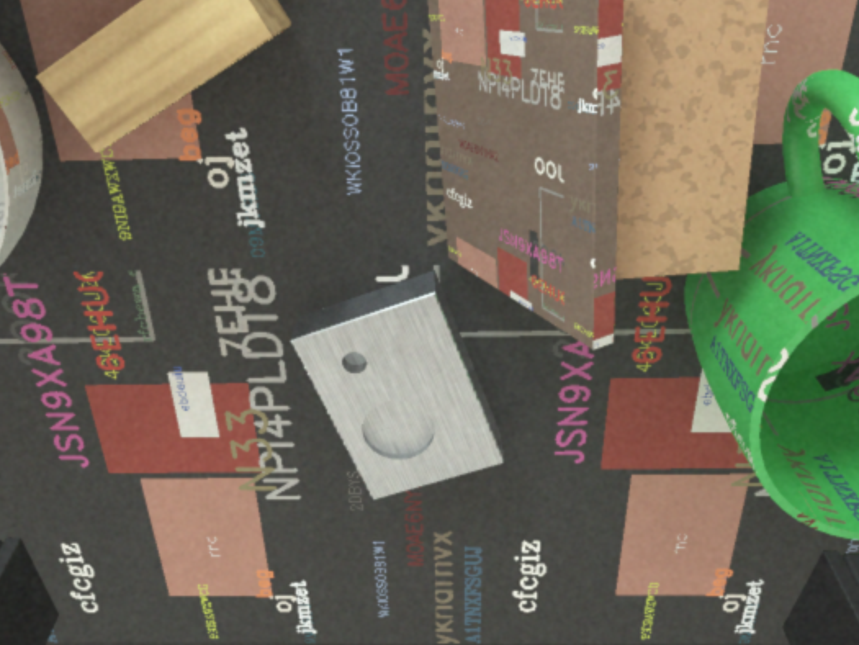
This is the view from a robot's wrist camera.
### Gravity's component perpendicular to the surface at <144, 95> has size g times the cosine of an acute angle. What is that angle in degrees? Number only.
0

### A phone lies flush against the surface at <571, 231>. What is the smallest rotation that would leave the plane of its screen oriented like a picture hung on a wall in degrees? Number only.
28

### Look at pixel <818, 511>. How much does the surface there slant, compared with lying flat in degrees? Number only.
89

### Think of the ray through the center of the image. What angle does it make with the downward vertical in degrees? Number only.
28

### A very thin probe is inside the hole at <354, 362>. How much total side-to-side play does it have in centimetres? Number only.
0.9

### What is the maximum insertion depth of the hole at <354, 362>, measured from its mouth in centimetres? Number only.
0.6

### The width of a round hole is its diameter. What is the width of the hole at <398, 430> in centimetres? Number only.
2.8

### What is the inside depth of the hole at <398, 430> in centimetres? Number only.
0.3

